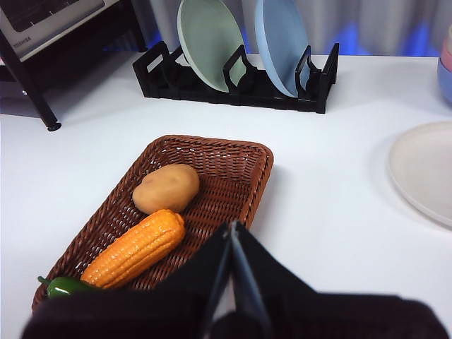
- The tan potato, length end to end? [metres] Roughly is fine.
= 0.08
- From where the camera stands, is the green cucumber or the tan potato closer?
= green cucumber
- Work out how far the orange corn is from the camera's viewpoint. [metres] Roughly is fine.
= 0.36
